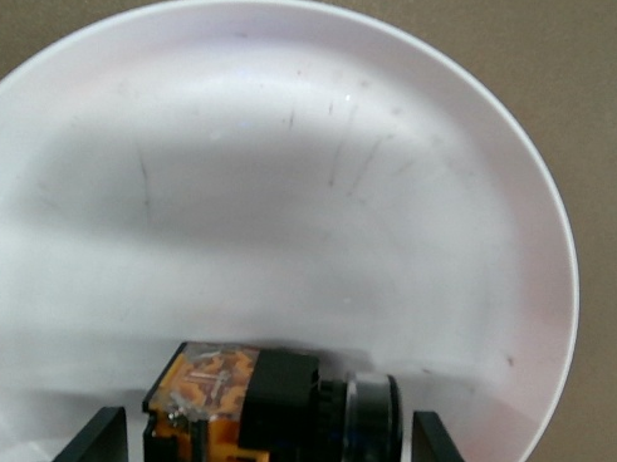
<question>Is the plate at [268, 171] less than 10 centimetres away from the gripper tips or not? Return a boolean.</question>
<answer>True</answer>
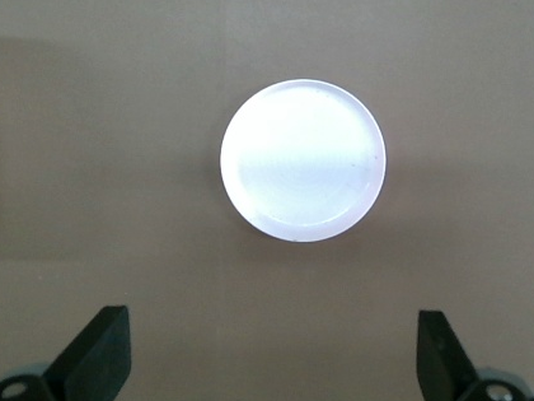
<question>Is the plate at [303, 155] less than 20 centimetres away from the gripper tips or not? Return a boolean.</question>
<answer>False</answer>
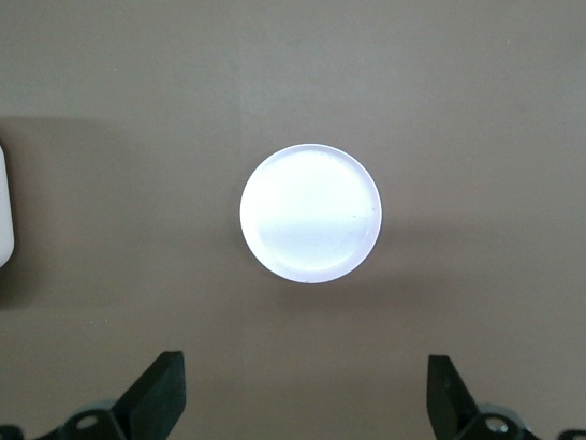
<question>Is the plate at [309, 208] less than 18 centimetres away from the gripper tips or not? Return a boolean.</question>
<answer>False</answer>
